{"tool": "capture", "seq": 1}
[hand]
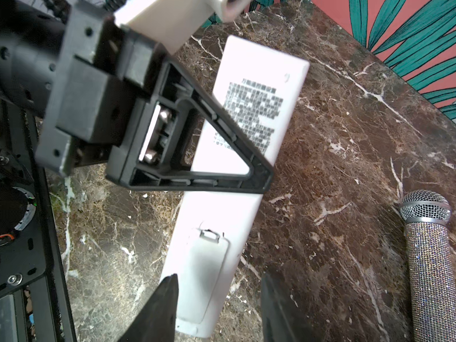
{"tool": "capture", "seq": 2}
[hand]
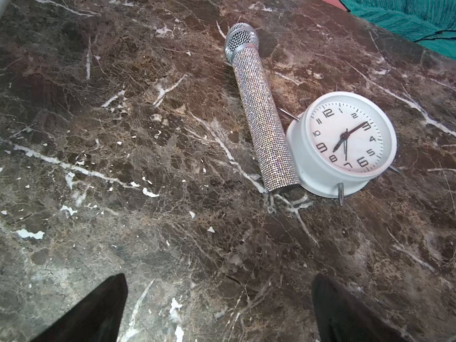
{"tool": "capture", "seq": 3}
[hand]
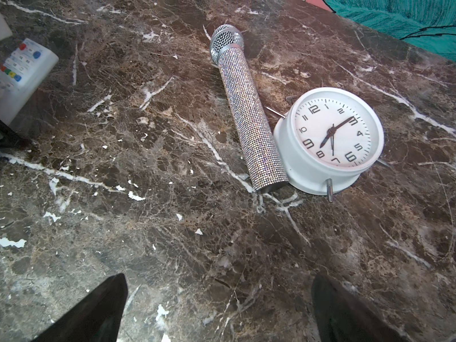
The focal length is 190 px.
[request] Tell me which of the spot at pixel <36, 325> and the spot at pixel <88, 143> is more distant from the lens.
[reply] the spot at pixel <88, 143>
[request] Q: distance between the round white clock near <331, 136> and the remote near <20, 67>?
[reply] 36.5 centimetres
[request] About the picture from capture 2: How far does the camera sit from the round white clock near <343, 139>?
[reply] 22.6 centimetres
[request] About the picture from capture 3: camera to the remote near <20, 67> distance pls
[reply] 21.3 centimetres
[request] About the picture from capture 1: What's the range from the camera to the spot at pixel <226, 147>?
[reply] 11.3 centimetres
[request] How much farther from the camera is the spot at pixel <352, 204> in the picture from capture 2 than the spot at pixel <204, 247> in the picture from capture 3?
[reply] 3.9 centimetres
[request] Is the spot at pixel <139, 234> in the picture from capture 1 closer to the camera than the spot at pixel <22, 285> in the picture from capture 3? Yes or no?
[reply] no
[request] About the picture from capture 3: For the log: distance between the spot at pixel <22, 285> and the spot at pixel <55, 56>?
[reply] 24.1 centimetres
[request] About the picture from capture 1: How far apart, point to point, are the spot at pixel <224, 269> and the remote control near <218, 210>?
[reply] 3.6 centimetres
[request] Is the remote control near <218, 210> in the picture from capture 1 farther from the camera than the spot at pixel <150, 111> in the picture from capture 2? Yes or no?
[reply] no
